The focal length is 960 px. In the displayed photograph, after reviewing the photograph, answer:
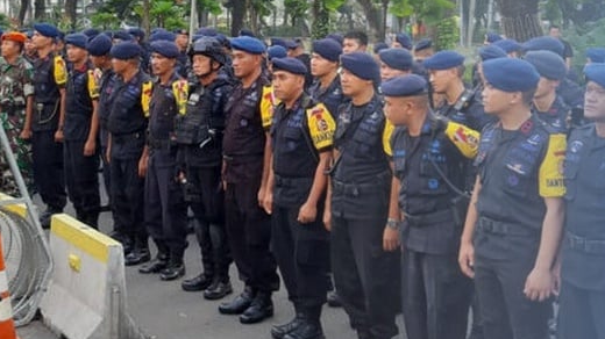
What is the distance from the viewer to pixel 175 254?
6.73 meters

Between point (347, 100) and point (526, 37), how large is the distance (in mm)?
1745

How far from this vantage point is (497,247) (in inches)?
161

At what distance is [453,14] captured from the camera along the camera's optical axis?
13.7 feet

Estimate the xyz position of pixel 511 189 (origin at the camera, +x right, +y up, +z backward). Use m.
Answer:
(0.85, -0.08, -4.00)

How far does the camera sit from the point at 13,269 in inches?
225

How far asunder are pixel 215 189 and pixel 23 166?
2.98m

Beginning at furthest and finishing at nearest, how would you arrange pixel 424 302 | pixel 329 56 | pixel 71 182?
pixel 71 182 → pixel 329 56 → pixel 424 302

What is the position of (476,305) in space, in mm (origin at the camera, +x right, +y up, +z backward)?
(861, -680, -4890)

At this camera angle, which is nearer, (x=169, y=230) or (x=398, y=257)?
(x=398, y=257)

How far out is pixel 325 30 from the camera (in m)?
11.9

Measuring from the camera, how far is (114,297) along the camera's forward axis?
16.7 ft

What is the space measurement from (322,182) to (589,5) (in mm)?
2342

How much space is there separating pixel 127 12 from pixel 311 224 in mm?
16404

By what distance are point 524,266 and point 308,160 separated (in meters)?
1.60

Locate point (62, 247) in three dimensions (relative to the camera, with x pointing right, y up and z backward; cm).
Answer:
(-143, -47, -564)

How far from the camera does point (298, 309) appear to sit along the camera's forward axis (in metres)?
5.47

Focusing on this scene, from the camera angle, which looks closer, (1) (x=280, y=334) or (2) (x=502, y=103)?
(2) (x=502, y=103)

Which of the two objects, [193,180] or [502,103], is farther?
[193,180]

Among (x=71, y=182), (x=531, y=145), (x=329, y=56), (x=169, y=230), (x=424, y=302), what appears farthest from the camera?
(x=71, y=182)

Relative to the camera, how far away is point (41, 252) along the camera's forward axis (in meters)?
5.57

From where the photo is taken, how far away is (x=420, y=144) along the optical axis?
4.49m

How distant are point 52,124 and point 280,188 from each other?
3478 millimetres
